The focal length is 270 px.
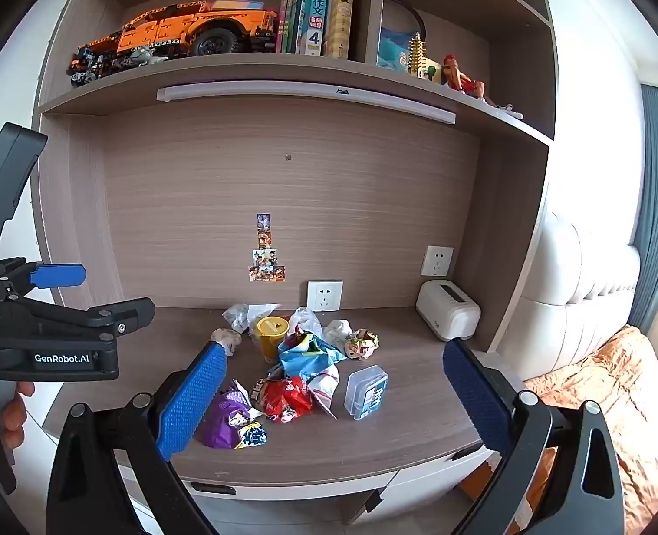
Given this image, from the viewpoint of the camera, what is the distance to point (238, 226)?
0.556 metres

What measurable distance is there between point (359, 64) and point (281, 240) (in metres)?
0.405

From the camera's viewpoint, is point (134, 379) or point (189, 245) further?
point (189, 245)

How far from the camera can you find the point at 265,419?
0.369m

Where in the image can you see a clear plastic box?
(365, 392)

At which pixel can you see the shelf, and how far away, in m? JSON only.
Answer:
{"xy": [264, 73], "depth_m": 0.288}

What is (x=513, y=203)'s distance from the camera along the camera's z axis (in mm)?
477

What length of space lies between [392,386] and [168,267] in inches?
22.23

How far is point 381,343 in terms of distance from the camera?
1.892 ft

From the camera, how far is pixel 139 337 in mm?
481

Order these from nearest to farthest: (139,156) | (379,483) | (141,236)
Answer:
(379,483)
(139,156)
(141,236)

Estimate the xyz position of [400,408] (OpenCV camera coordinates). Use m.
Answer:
(0.125, 0.248, 0.411)

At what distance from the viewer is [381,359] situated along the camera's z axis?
53.1 cm

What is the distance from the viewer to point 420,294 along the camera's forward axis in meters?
0.691

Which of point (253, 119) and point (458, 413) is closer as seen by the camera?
point (458, 413)

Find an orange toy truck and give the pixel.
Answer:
(195, 28)

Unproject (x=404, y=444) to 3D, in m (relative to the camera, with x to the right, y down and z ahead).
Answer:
(0.118, 0.279, 0.341)

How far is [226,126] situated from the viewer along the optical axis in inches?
18.10

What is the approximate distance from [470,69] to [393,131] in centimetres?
29.7

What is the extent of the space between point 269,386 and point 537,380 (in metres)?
0.906
